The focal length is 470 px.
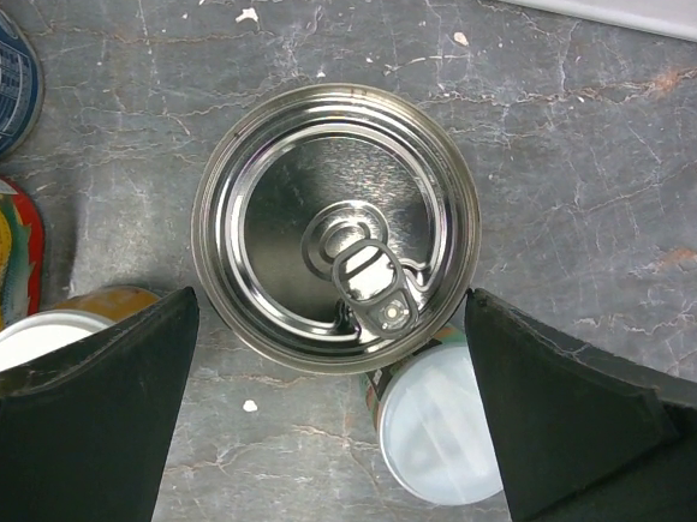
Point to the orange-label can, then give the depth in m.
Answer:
(25,341), 0.162 m

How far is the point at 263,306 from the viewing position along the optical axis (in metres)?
0.140

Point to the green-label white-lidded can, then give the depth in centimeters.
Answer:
[436, 439], 19.4 centimeters

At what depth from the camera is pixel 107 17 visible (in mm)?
223

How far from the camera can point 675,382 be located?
0.274 feet

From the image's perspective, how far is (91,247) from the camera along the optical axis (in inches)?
9.17

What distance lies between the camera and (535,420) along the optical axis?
10.2 centimetres

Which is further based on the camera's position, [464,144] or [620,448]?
[464,144]

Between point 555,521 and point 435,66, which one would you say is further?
point 435,66

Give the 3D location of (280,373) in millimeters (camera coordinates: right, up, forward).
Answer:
(-37, -61, 253)

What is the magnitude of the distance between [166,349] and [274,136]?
0.067m

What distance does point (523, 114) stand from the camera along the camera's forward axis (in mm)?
256

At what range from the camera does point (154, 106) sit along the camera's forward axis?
0.230m

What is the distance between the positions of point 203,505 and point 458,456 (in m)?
0.147

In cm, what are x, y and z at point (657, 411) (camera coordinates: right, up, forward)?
(4.2, -2.0, 6.4)

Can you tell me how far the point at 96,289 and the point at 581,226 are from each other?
0.260 meters

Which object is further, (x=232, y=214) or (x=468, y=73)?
(x=468, y=73)

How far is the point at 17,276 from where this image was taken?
206 millimetres

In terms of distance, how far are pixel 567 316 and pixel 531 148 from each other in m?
0.098
